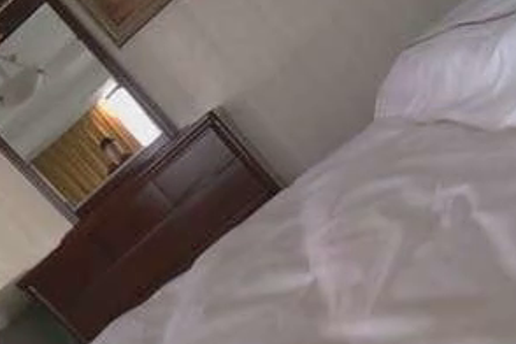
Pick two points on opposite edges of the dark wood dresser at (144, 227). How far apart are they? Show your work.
True size ≈ 115.1 cm
Edge pixels: (49, 308), (243, 144)
Apparent size = sqrt((243 - 49)^2 + (308 - 144)^2) = 254 px
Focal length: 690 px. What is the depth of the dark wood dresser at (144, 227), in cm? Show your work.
Depth = focal length * true size / apparent size = 690 * 115.1 / 254 = 312.7 cm
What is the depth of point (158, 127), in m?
3.329
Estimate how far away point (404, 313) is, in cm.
54.3
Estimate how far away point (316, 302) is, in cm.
71.6
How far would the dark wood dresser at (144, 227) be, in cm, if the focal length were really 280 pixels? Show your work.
Depth = focal length * true size / apparent size = 280 * 115.1 / 254 = 126.9 cm
